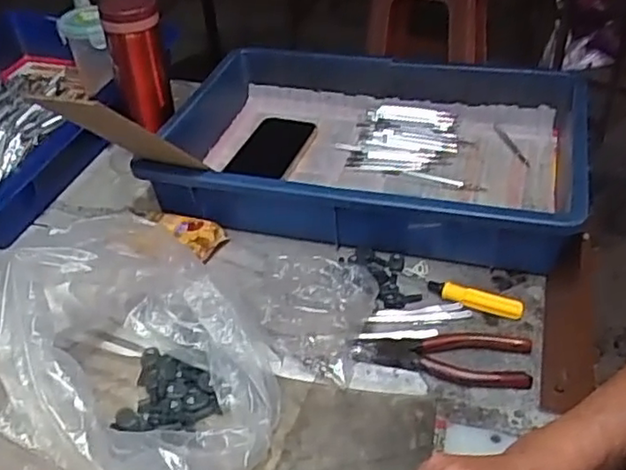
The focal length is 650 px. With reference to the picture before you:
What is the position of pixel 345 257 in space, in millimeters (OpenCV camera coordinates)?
(32, 22, 626)

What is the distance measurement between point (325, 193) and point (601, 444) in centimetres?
30.0

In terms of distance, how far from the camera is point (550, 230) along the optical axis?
0.523 m

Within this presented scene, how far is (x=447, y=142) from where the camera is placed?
28.20 inches

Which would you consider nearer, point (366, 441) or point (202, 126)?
point (366, 441)

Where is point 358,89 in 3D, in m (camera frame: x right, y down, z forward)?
(0.054, -0.173, 0.772)

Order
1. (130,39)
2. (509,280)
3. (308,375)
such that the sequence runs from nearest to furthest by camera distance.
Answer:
(308,375) < (509,280) < (130,39)

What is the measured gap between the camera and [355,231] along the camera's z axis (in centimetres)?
61.6

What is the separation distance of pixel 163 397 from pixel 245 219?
209mm

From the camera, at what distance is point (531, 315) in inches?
21.37

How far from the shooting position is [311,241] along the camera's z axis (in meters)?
0.638

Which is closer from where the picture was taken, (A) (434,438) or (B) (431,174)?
(A) (434,438)

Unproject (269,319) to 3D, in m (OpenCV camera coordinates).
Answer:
(-0.033, 0.065, 0.497)

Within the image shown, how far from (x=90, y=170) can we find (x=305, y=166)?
244 millimetres

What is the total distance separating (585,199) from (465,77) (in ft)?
0.817

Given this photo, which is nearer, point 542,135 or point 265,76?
point 542,135

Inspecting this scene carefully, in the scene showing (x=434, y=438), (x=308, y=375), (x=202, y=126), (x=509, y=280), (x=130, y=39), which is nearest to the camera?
(x=434, y=438)

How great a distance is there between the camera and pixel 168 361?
1.703ft

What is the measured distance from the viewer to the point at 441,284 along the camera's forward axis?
0.570m

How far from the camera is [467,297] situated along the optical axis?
55.1cm

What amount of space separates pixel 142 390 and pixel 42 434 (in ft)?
0.328

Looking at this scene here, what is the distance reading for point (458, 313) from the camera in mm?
551

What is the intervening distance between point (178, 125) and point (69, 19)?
0.274m
